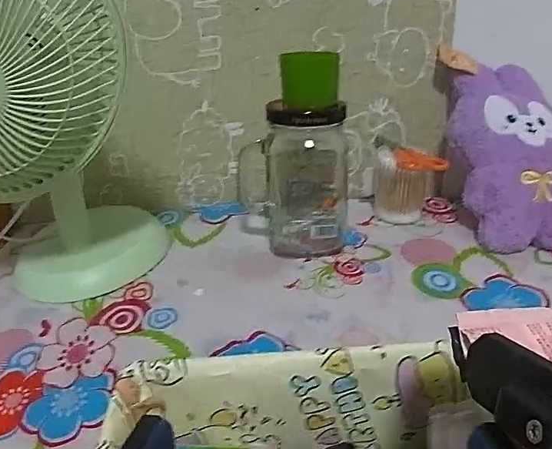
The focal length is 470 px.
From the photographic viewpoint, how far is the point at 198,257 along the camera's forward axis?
18.31 inches

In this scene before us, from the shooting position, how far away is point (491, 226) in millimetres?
444

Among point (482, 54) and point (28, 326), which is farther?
point (482, 54)

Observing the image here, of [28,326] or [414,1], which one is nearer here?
[28,326]

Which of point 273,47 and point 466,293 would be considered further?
point 273,47

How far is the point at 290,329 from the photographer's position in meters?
0.357

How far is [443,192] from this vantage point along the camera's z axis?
555 mm

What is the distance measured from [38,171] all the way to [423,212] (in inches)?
16.12

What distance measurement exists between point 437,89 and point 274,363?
0.450 metres

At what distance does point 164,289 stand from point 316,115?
0.664ft

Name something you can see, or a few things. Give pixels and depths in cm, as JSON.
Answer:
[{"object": "cartoon-print basket", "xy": [313, 392], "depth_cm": 18.6}]

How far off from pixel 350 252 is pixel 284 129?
138 mm

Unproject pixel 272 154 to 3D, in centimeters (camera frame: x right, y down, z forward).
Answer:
(-0.4, -6.2, 41.9)

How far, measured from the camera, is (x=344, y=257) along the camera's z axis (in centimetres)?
44.7

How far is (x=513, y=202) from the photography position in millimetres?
431

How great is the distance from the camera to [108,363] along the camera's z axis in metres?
0.330

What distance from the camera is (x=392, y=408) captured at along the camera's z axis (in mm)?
191

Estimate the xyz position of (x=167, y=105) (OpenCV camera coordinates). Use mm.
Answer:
(-126, -139, 529)
